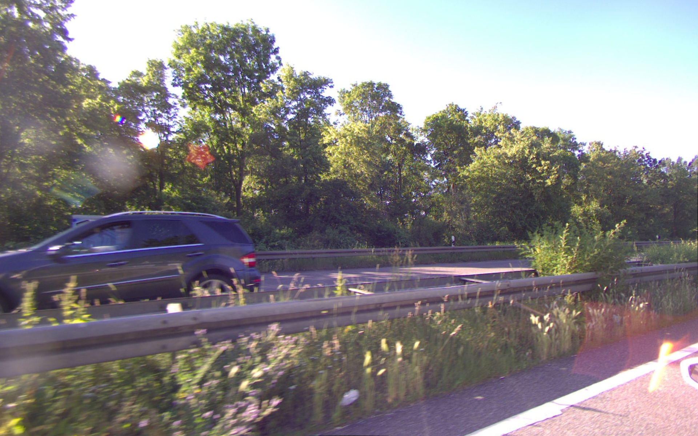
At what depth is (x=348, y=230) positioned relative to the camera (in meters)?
19.0

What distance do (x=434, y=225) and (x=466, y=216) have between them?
31.0ft

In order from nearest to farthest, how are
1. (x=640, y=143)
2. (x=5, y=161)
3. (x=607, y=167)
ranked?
(x=5, y=161), (x=607, y=167), (x=640, y=143)

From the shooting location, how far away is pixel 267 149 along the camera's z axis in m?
22.1

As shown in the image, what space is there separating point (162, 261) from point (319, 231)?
13.5 meters

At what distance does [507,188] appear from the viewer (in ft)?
92.5

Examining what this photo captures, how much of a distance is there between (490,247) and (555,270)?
48.8 ft

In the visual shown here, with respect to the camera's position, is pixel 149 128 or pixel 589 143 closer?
pixel 149 128

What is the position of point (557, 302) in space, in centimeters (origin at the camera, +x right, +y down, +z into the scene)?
(298, 114, 519)

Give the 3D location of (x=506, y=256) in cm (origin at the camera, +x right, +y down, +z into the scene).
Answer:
(868, 192, 2000)

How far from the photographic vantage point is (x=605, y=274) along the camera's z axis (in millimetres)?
6266

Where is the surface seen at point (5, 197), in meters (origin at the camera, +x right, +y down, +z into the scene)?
(-12.33, -0.80, 12.74)

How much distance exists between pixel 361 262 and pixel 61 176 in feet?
39.3

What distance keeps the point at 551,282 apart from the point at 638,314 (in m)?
1.27

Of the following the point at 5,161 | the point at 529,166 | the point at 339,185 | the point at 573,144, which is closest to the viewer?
the point at 5,161

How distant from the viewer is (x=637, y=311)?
17.9 feet

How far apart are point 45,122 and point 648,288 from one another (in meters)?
17.8

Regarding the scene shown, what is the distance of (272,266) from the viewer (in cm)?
668

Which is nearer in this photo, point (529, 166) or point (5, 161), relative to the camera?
point (5, 161)

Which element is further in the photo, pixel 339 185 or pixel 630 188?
pixel 630 188

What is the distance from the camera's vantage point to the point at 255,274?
21.0 feet

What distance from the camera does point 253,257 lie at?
638 centimetres

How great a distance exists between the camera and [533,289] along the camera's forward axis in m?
5.19
